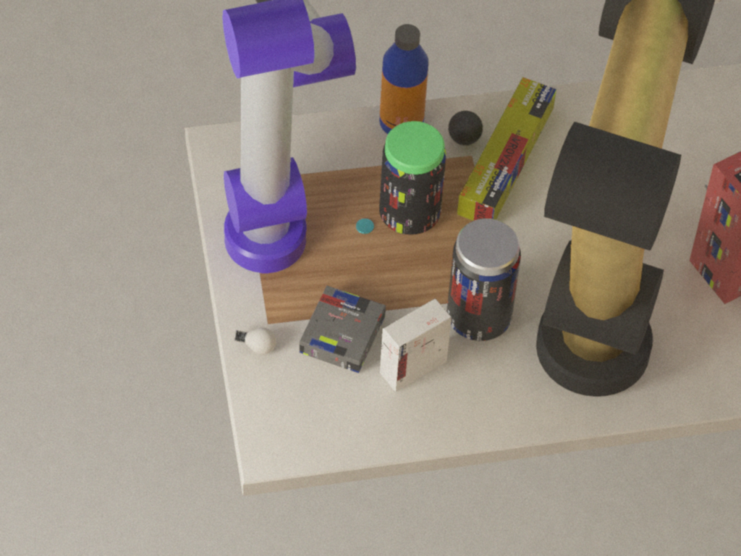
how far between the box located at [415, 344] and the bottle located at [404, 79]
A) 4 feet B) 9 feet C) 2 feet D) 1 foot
D
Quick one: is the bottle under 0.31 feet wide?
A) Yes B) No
A
